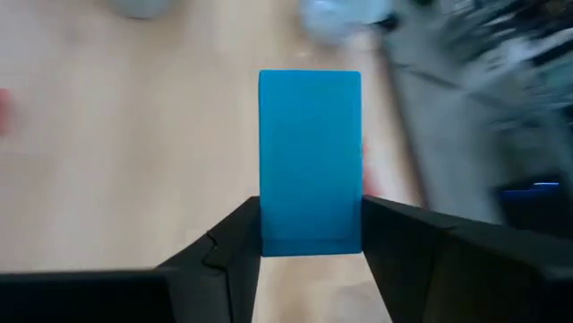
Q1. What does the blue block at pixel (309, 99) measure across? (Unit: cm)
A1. about 3.4 cm

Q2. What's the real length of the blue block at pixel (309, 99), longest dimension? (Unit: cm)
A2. about 6.2 cm

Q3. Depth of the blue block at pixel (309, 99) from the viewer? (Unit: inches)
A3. about 3.8 in

